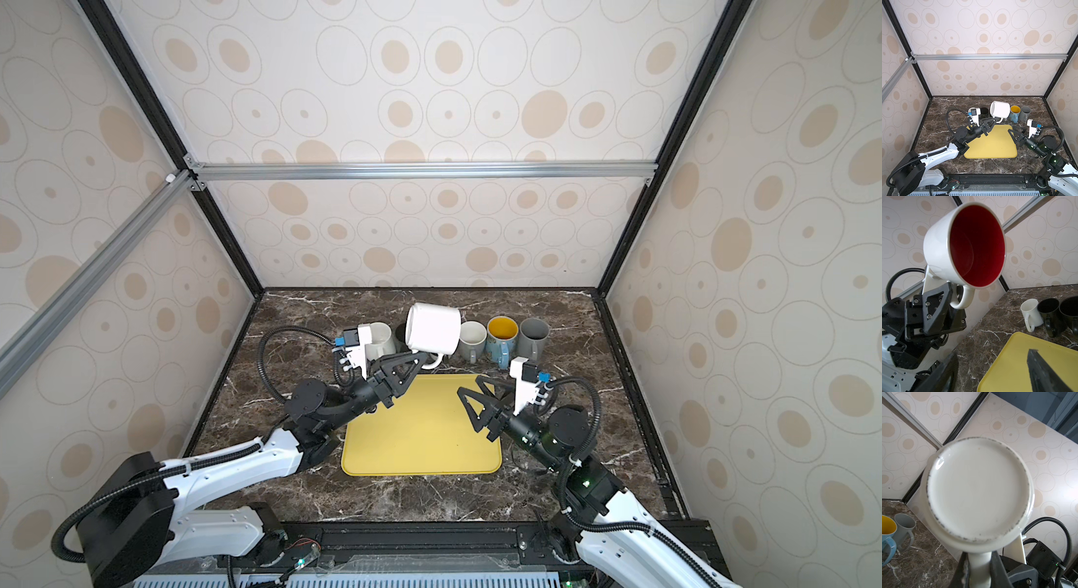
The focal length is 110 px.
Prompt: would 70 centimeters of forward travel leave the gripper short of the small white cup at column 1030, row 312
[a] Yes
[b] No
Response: [b]

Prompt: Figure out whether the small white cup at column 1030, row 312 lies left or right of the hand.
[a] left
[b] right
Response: [b]

